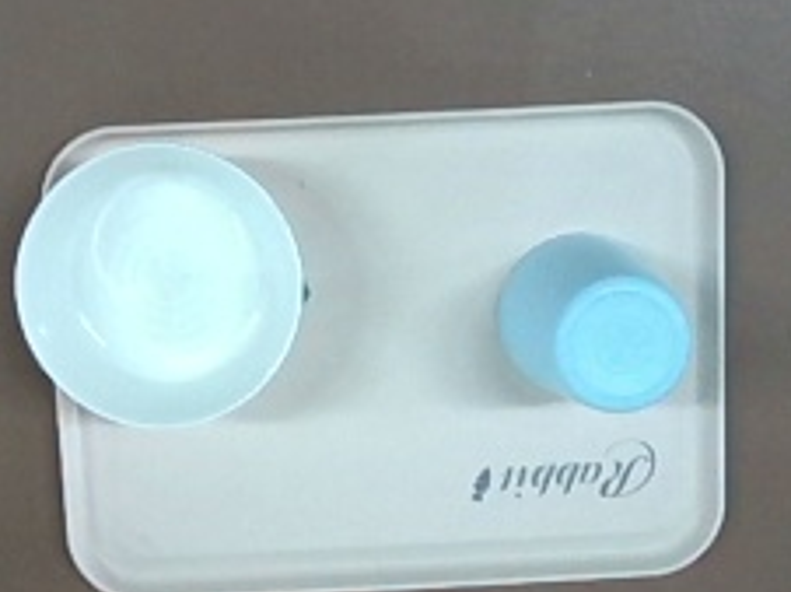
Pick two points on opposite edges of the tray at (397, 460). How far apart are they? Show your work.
Real size ≈ 21.9 cm
Edges: (382, 118), (404, 587)
Apparent size = √((404 − 382)² + (587 − 118)²) = 470 px
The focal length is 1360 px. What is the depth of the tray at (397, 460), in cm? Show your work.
Distance from the camera = focal length × real size / apparent size = 1360 × 21.9 / 470 = 63.4 cm
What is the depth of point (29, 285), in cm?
56.8
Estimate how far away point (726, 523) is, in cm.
64.1
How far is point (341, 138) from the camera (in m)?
0.610
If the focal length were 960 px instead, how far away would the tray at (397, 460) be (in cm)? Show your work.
Distance from the camera = focal length × real size / apparent size = 960 × 21.9 / 470 = 44.7 cm
